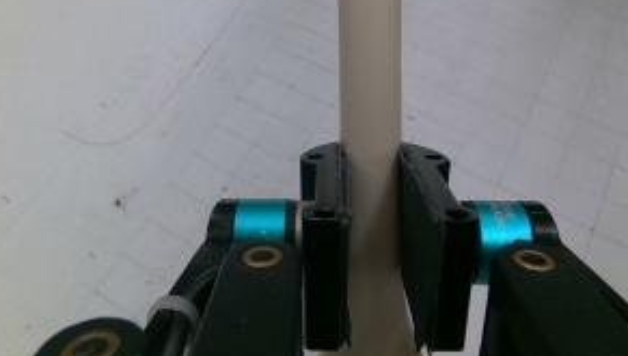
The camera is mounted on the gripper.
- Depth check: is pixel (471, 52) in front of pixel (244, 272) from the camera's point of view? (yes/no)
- No.
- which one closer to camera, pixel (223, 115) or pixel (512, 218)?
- Pixel (512, 218).
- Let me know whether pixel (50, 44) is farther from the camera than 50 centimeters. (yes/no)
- No.
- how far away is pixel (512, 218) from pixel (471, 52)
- 20.9 centimeters.
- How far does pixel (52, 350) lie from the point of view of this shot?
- 5.5 centimeters.
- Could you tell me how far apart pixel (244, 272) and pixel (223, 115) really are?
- 19.4 centimeters.
